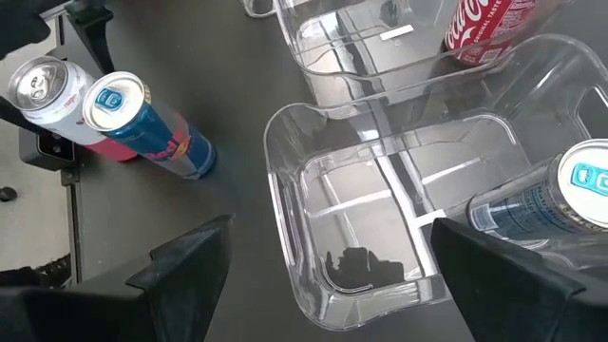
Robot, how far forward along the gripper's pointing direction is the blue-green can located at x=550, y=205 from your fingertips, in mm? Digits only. 68
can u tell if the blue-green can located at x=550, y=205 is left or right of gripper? right
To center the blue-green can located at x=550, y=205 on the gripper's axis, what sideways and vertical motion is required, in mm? right: 134, down: 26
